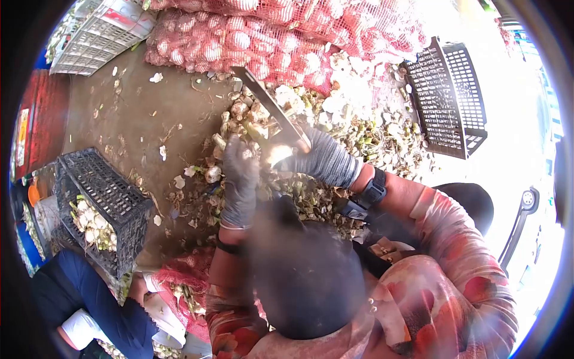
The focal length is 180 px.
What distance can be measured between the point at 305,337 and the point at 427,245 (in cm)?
24.6

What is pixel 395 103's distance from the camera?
54.9cm

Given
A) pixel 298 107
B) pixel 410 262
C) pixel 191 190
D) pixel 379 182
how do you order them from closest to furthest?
1. pixel 410 262
2. pixel 379 182
3. pixel 298 107
4. pixel 191 190

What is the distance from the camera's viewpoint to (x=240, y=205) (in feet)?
0.926

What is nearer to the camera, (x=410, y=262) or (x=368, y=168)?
(x=410, y=262)

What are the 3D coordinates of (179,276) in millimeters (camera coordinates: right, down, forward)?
(-368, 317, 481)

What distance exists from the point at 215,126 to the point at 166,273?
1.706 ft

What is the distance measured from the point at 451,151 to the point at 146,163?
3.553ft

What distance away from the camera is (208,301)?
0.279 m

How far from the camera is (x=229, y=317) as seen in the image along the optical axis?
25.1cm

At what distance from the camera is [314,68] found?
370 millimetres

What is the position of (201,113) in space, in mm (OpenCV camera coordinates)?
(-261, -211, 484)

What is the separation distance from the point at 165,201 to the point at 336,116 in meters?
0.627

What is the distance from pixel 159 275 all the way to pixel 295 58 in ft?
2.539

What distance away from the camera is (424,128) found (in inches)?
22.52

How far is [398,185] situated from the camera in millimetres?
256

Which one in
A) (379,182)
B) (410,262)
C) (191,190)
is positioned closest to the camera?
(410,262)

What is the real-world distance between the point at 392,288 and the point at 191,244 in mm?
646

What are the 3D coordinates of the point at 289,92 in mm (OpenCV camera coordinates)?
(4, -234, 438)

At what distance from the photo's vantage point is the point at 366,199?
0.279 meters

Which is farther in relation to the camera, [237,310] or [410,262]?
[237,310]

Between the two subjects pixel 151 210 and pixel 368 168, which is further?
pixel 151 210

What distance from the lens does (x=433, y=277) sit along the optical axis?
0.463 ft
